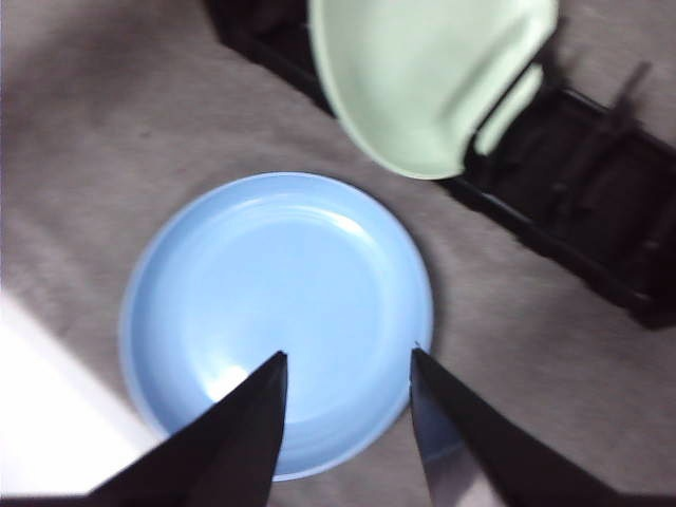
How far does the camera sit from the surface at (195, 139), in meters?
0.375 m.
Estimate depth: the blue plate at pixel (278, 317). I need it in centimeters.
33.1 cm.
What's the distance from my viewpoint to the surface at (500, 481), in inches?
2.7 in.
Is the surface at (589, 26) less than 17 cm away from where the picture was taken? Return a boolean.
False
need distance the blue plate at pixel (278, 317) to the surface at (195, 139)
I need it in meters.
0.158 m.
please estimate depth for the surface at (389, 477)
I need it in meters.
0.303 m.
